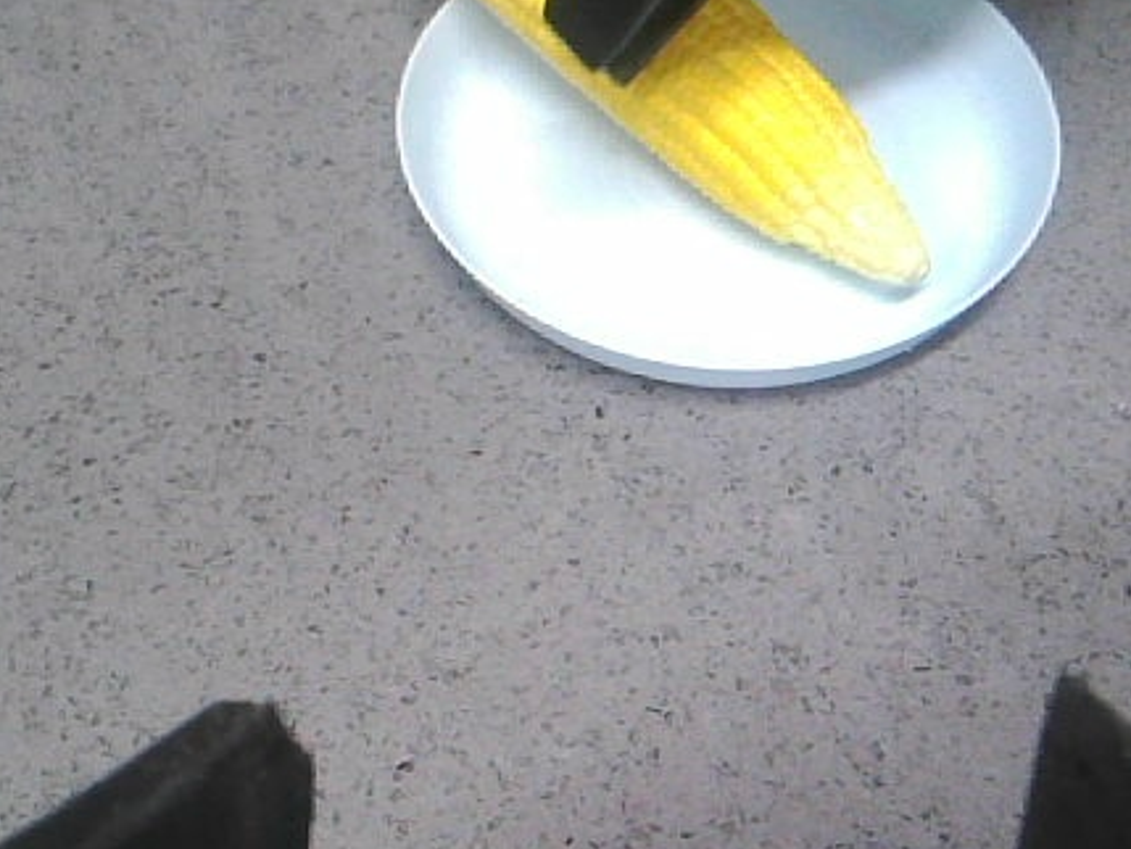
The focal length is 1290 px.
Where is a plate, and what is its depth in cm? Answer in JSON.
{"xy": [565, 220], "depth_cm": 36.0}
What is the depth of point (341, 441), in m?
0.32
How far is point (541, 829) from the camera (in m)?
0.27
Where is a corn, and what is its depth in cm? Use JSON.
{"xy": [728, 104], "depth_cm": 33.4}
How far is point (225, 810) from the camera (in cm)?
9.6
